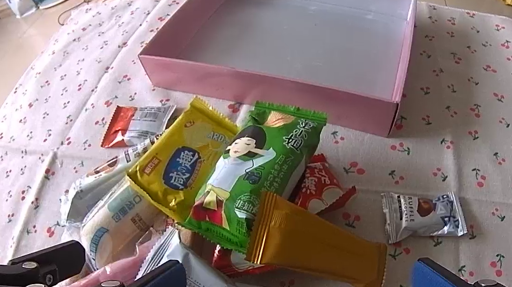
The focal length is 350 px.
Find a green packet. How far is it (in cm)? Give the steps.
Position in the image: (269, 153)
Opposite edges: (224, 151), (290, 192)
Apparent size = √((290 - 224)² + (192 - 151)²) = 78 px
Physical size ≈ 4.9 cm
Depth = focal length × physical size / apparent size = 350 × 4.9 / 78 = 22.0 cm
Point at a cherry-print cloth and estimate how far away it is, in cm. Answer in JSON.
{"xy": [499, 125], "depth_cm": 29.8}
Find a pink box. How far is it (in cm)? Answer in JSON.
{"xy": [318, 41], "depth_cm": 36.6}
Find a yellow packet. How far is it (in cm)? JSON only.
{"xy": [171, 173], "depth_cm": 22.8}
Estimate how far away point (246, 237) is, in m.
0.195
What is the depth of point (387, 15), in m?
0.388
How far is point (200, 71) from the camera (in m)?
0.299
